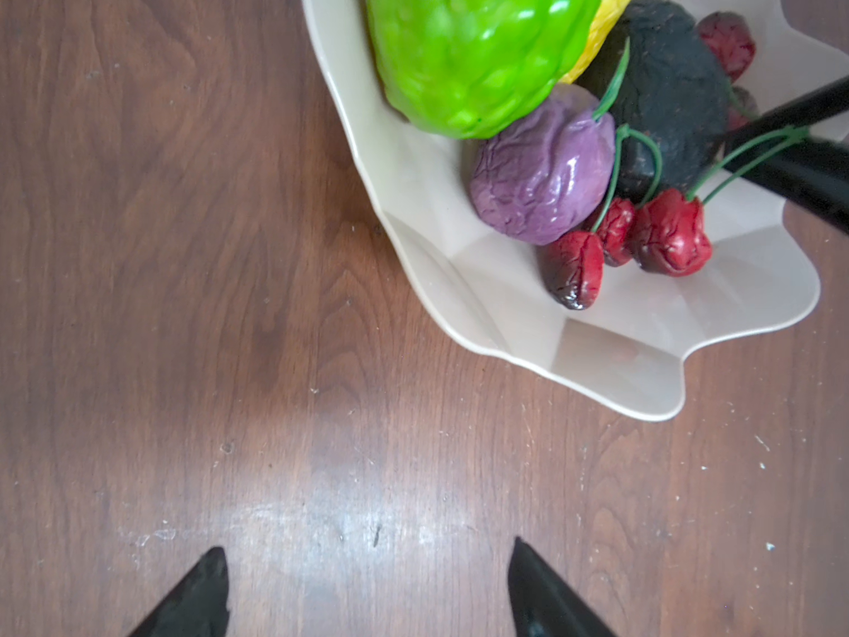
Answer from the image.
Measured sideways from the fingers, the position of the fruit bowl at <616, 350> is 0.109 m to the right.
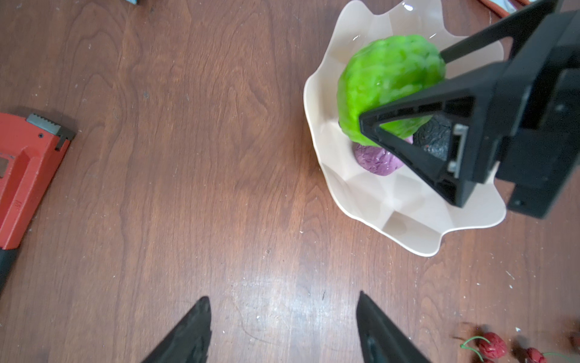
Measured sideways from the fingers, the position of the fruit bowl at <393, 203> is 0.129 m to the right.
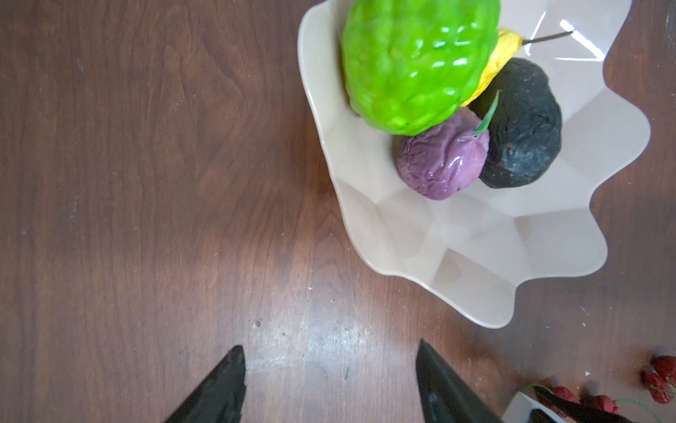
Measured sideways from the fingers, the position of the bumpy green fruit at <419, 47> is 0.039 m to the right.
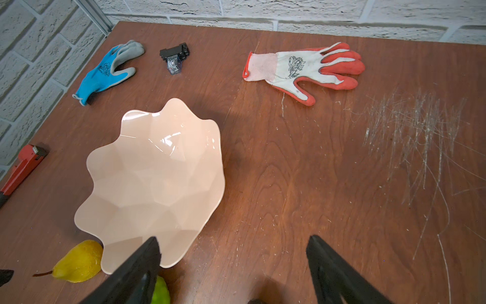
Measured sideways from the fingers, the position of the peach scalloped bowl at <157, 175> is 0.143 m to the left.
